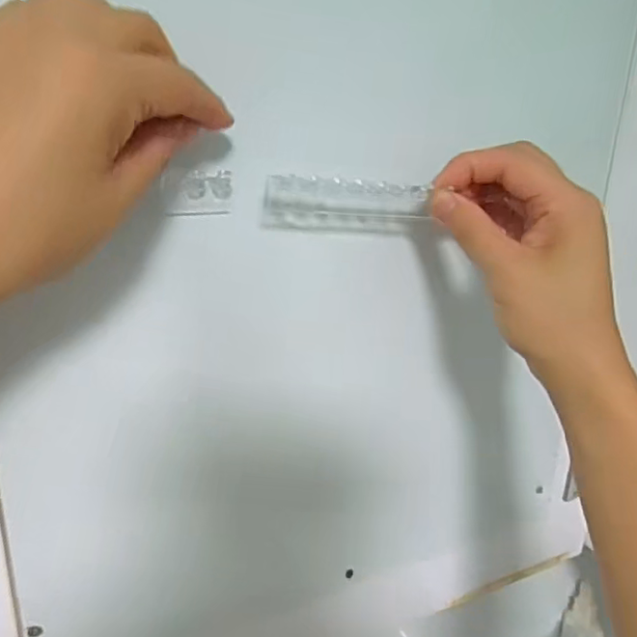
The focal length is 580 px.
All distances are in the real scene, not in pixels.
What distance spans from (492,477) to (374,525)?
0.10m

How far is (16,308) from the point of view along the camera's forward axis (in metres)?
0.24

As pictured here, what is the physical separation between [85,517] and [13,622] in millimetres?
62

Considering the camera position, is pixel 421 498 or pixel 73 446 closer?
pixel 73 446

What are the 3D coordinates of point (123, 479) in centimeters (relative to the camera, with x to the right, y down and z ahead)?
(-10.0, 8.2, 29.8)

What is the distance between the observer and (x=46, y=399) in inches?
10.48

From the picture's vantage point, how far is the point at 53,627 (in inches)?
11.84

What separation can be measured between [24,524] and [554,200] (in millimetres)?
286

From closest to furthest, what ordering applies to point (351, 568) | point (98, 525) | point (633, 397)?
1. point (633, 397)
2. point (98, 525)
3. point (351, 568)

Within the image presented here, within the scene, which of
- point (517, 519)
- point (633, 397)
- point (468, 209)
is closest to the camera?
point (633, 397)

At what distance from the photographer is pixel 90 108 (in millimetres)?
167

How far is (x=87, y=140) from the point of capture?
17.0 centimetres

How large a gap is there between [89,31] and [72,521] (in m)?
0.23

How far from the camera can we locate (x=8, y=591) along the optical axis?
282 millimetres

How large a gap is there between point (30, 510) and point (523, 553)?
0.37 metres

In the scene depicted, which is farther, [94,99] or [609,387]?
[609,387]

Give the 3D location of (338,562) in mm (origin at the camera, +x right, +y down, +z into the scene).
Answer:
(13, 161, 383)

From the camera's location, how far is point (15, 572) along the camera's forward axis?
0.919 feet

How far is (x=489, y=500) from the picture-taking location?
43.9cm

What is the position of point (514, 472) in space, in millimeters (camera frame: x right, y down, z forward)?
(151, 118, 447)

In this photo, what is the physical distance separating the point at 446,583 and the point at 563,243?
29.9 cm

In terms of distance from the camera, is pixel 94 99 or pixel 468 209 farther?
pixel 468 209

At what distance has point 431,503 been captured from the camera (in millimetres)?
408
